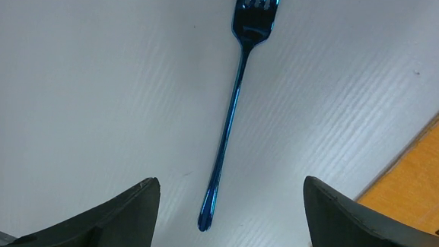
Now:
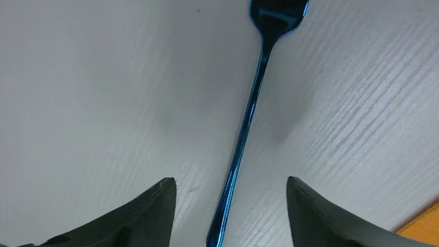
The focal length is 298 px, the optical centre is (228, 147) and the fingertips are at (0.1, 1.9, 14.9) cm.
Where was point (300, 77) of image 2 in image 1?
[270, 77]
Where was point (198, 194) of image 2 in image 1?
[191, 178]
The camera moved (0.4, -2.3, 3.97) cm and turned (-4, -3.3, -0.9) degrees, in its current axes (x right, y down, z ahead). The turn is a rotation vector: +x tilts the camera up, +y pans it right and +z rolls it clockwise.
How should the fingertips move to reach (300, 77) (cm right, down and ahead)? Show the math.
Match in image 1: (270, 77)
Lens distortion: small
Without the rotation = (270, 77) rotated by (4, 3.3, 0.9) degrees = (290, 55)
Shift in y = 55 - 77 = -22 px
Pixels from centre = 55 - 147 = -92 px
Depth = (focal length · move down - pixels from centre · move ahead) / shift = (298 · (-2.3) - (-92) · 3.97) / (-22) = (-685.4 - (-365.24)) / (-22) = -320.16 / (-22) = 14.6 cm
Right of the camera = (x - centre x) · depth / focal length = (300 - 228) · 14.6 / 298 = 3.5 cm
Down from the camera = (y - centre y) · depth / focal length = (77 - 147) · 14.6 / 298 = -3.4 cm
Offset = (right, down, depth) - fingertips = (3.5, -3.4, 14.6) - (0.1, 1.9, 14.9) = (3.4, -5.3, -0.3) cm
Between the fingers? no
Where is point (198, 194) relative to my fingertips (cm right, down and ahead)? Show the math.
Match in image 1: (191, 178)
Lens distortion: small
Without the rotation = (191, 178) rotated by (4, 3.3, 0.9) degrees = (208, 157)
Shift in y = 157 - 194 = -37 px
Pixels from centre = 157 - 147 = 10 px
Depth = (focal length · move down - pixels from centre · move ahead) / shift = (298 · (-2.3) - 10 · 3.97) / (-37) = (-685.4 - 39.7) / (-37) = -725.1 / (-37) = 19.6 cm
Right of the camera = (x - centre x) · depth / focal length = (198 - 228) · 19.6 / 298 = -2.0 cm
Down from the camera = (y - centre y) · depth / focal length = (194 - 147) · 19.6 / 298 = 3.1 cm
Offset = (right, down, depth) - fingertips = (-2.0, 3.1, 19.6) - (0.1, 1.9, 14.9) = (-2.1, 1.2, 4.7) cm
Between the fingers? no
